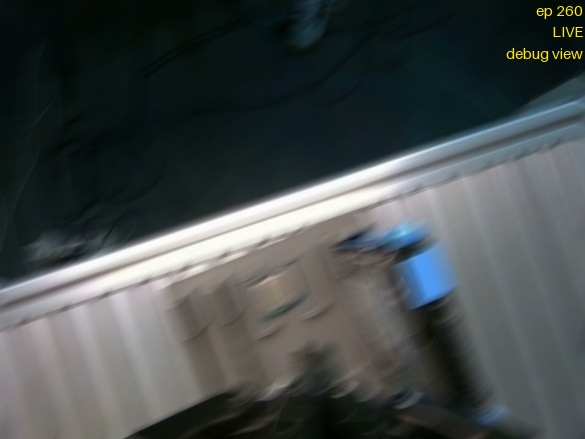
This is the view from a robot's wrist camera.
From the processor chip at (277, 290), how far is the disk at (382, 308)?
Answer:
11.1 centimetres
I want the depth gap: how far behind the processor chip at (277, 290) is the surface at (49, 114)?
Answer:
81.9 centimetres
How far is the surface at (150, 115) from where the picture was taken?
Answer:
115.7 centimetres
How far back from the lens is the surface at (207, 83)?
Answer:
116.8 centimetres
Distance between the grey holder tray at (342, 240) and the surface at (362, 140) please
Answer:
93.2 centimetres
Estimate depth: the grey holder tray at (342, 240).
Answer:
31.9 centimetres
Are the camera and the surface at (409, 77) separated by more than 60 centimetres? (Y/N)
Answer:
Y
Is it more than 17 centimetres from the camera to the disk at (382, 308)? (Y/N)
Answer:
Y
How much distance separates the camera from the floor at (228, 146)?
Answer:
116.6 centimetres
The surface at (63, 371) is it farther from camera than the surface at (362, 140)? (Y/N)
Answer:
N
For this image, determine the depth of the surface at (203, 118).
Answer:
116.5 centimetres
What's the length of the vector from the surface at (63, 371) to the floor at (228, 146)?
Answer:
91.7 centimetres
